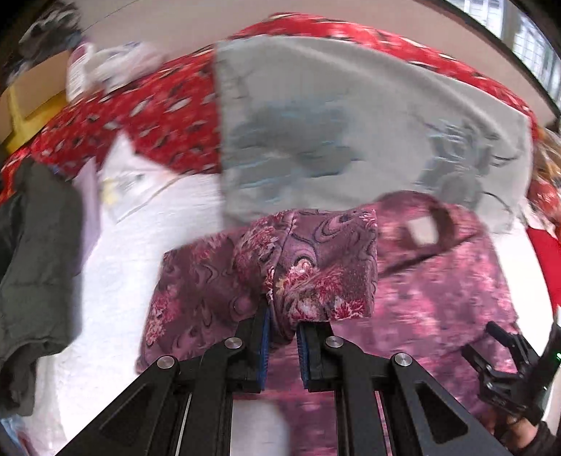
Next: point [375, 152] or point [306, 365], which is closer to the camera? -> point [306, 365]
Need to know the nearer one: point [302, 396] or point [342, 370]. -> point [342, 370]
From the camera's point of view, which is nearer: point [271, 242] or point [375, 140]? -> point [271, 242]
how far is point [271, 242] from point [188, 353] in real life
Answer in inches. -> 4.2
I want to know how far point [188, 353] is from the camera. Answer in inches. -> 5.3
